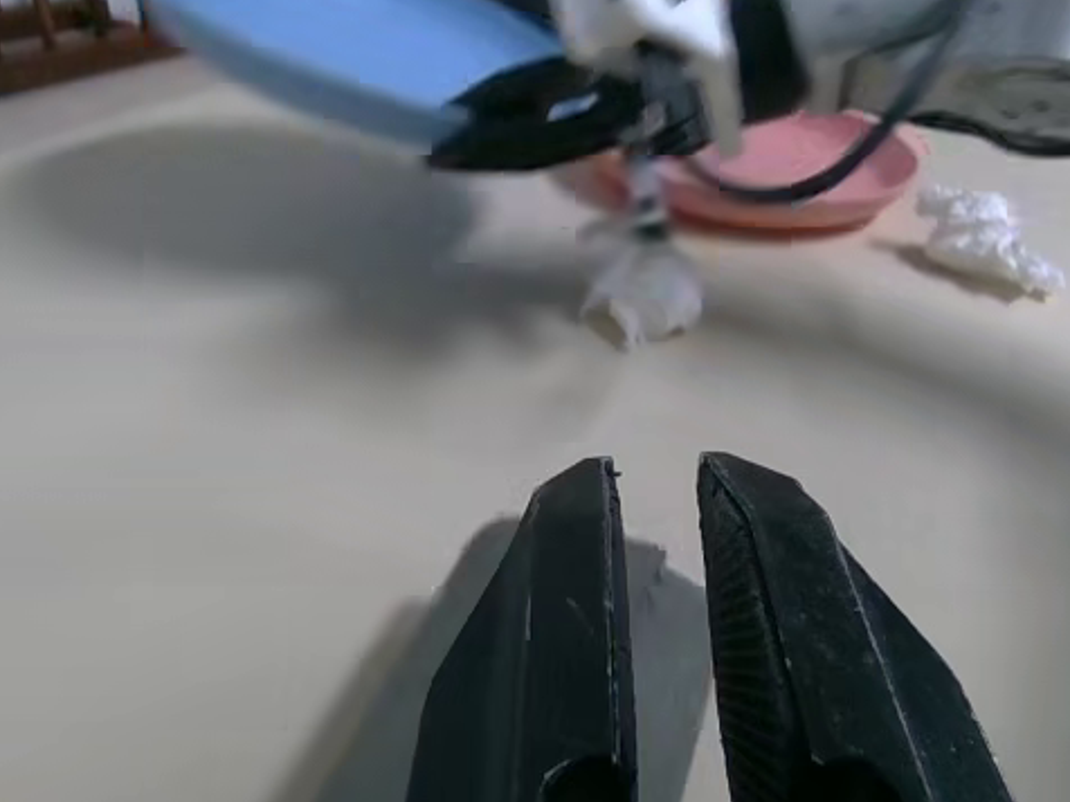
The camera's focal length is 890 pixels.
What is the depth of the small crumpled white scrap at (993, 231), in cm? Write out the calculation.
Actual span ~ 4.3 cm
Opposite edges: (977, 279), (1005, 199)
Span in the image = sqrt((1005 - 977)**2 + (279 - 199)**2) = 85 px
Distance = focal length * actual span / span in the image = 890 * 4.3 / 85 = 45.0 cm
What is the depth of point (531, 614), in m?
0.068
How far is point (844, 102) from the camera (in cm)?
30.3
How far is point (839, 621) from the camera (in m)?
0.068
